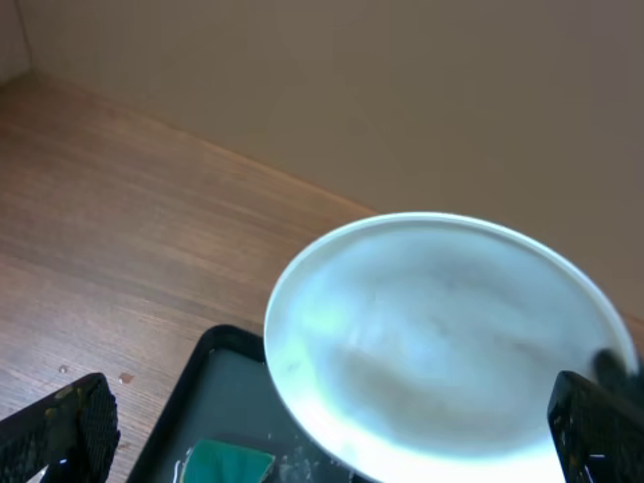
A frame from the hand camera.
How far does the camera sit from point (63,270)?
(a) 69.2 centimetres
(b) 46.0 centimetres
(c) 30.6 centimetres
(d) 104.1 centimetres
b
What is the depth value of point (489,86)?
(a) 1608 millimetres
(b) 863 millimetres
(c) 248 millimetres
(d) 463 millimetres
d
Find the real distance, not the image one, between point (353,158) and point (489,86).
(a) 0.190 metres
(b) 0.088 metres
a
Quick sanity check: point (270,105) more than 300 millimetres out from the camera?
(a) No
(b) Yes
b
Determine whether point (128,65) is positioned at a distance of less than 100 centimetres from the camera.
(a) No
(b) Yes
b
